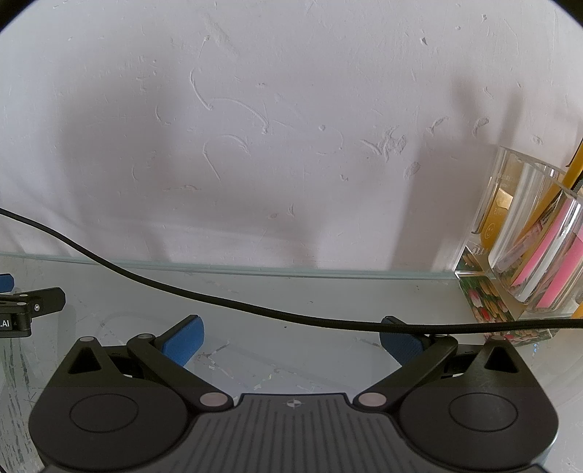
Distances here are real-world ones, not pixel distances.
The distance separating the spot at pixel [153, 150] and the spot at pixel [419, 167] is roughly 15 inches.
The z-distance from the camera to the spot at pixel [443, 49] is 9 inches.
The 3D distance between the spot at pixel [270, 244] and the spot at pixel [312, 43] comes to 12 inches.
